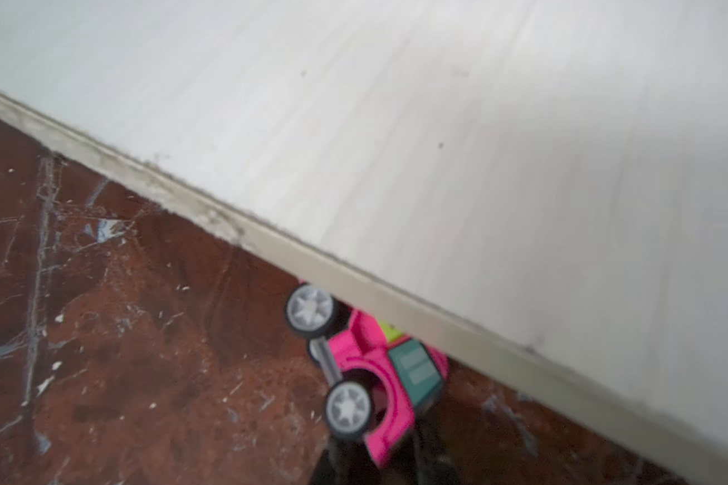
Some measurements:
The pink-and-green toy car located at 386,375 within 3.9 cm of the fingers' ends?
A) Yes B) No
A
